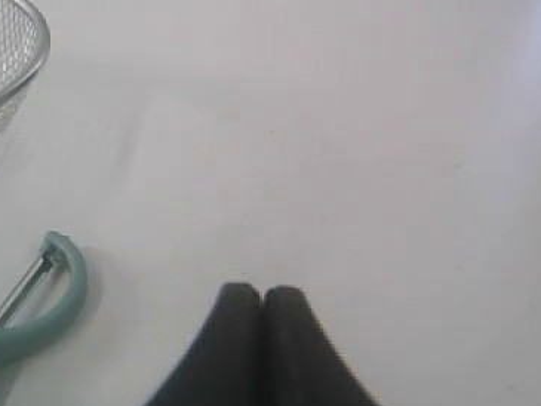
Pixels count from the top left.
The camera is separated from the point at <9, 268> by 34.6 centimeters.
Comparing the point at <323, 280> and the point at <45, 174>, the more distant object is the point at <45, 174>.
In this image, the depth of the point at <166, 357> is roughly 31.2 centimeters.
The point at <519, 165> is at a depth of 42.9 centimeters.
The point at <479, 343> appears at a camera distance of 32.6 centimeters.
Taking depth into account, the point at <479, 343> and the point at <166, 357> are 13.5 centimeters apart.
The point at <495, 134> lies at roughly 45.4 centimeters from the camera.
The distance separating the point at <323, 280> and the point at <45, 174> is roughly 16.7 centimeters.
